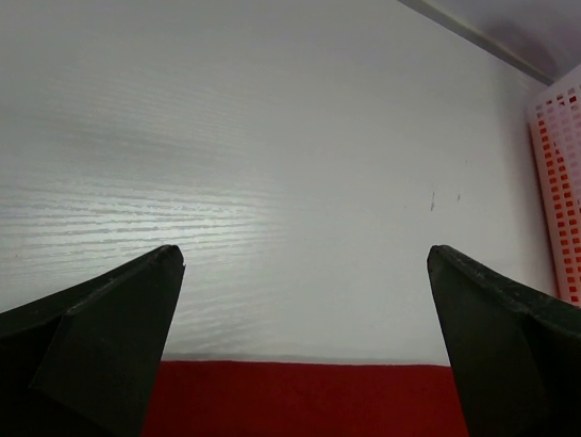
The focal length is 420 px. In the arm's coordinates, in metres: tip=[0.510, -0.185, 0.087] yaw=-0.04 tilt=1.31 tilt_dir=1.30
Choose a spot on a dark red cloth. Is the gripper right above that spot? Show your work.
Dark red cloth: pixel (212, 408)
Where the gripper would land: (210, 278)
Error right in the picture ~ 0.005 m
Error up in the picture ~ -0.057 m
Picture right, in the arm's axes = (cos(yaw), sin(yaw)) = (cos(-0.04), sin(-0.04)) = (0.999, -0.040)
Picture up, in the arm's axes = (-sin(yaw), cos(yaw)) = (0.040, 0.999)
Move = error right * picture right + error up * picture up = 0.005 * (0.999, -0.040) + (-0.057) * (0.040, 0.999) = (0.003, -0.057) m
Target = tip + move = (0.510, -0.185) + (0.003, -0.057) = (0.513, -0.242) m
Length of the move = sqrt(0.003**2 + (-0.057)**2) = 0.057 m
Lined up (within 0.02 m)? 0.057 >= 0.02, so no
